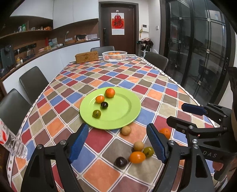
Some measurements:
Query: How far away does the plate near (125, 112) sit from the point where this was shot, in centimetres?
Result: Close to 30.9 cm.
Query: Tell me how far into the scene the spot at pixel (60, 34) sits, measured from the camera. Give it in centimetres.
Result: Looks like 142.8 cm.
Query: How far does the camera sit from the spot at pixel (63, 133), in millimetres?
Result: Its depth is about 247 mm.
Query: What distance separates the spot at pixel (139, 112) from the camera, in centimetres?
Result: 28.7 cm from the camera.
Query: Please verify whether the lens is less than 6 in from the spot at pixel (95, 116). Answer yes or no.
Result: no
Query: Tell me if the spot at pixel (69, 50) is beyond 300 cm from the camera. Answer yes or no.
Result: no
